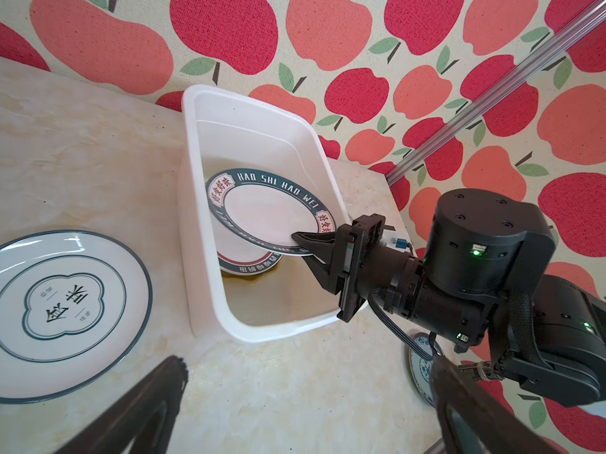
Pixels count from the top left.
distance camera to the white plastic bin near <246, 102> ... 394 millimeters
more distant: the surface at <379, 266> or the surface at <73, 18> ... The surface at <73, 18>
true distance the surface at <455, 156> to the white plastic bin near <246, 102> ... 721 millimeters
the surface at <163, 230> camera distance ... 419 millimeters
